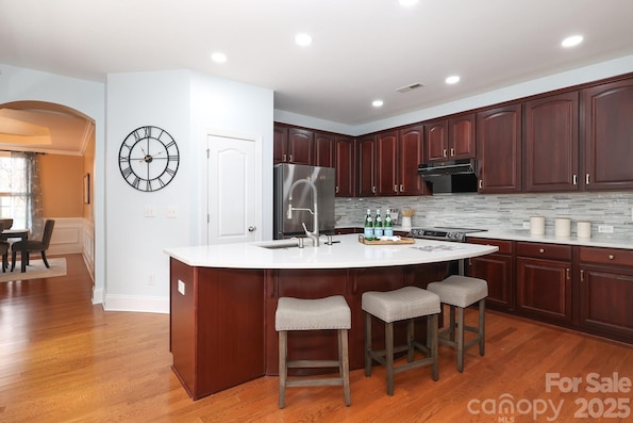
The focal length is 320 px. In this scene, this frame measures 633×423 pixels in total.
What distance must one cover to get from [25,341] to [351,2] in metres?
3.73

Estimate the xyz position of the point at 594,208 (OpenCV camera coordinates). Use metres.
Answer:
(2.84, -0.03, 3.31)

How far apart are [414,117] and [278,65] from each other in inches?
97.0

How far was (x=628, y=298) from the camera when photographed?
2729 millimetres

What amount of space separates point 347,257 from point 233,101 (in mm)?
2550

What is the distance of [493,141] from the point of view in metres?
3.76

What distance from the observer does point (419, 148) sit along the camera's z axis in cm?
451

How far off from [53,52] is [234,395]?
3377 mm

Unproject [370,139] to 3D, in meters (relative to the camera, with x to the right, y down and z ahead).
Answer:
(0.87, -1.16, 5.18)

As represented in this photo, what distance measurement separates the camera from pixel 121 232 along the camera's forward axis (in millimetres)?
3546

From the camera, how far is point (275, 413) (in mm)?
1812

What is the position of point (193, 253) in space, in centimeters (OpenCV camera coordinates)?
(-80, 27, 209)

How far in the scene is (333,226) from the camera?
462 cm

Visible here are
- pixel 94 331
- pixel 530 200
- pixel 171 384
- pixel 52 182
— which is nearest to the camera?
pixel 171 384

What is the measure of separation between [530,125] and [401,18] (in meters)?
2.02

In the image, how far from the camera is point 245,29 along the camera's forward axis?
8.37 feet

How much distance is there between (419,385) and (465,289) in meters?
0.72

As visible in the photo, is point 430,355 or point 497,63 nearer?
point 430,355

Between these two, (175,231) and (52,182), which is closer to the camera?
(175,231)

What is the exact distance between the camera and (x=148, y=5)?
2.26m

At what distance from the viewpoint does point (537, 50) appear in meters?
2.89

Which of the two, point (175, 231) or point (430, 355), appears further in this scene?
point (175, 231)

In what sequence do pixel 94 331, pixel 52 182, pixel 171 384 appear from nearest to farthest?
pixel 171 384
pixel 94 331
pixel 52 182
